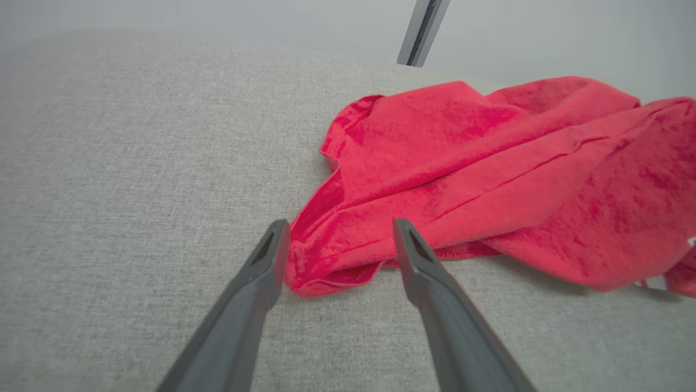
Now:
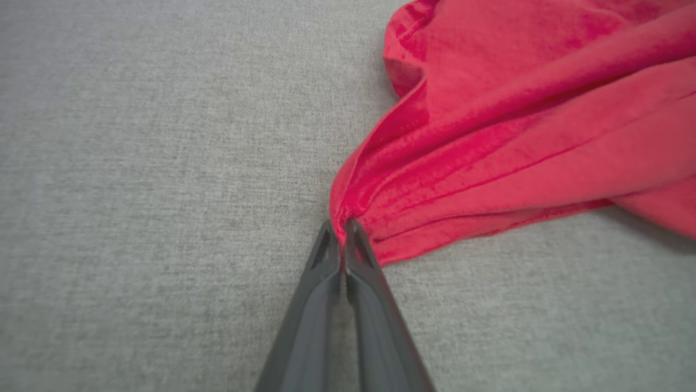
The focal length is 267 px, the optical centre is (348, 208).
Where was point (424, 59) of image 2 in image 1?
[361, 144]
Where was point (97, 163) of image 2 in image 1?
[114, 217]
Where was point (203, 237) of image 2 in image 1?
[182, 272]
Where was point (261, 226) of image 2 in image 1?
[223, 265]
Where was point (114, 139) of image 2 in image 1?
[128, 201]
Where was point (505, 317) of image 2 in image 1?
[392, 335]
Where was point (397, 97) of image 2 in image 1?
[336, 172]
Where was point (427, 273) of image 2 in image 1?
[338, 301]
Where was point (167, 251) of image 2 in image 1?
[157, 280]
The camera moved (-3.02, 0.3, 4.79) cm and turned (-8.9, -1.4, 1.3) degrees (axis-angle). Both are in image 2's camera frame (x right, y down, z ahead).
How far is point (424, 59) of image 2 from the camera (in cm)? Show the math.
Same point in image 1: (361, 144)
Lens distortion: small
Corrected for the turn = (361, 144) rotated by (8.9, 1.4, -1.3) degrees = (366, 98)
Parallax in x = 366 - 424 = -58 px
Pixels from centre = 366 - 348 = 18 px
Depth = (focal length * move right - pixels from centre * move ahead) / parallax = (267 * (-3.02) - 18 * 4.79) / (-58) = (-806.34 - 86.22) / (-58) = -892.56 / (-58) = 15.4 cm
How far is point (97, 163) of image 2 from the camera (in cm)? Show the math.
Same point in image 1: (114, 217)
Lens distortion: too large to triangulate
Estimated depth ≈ 9.6 cm
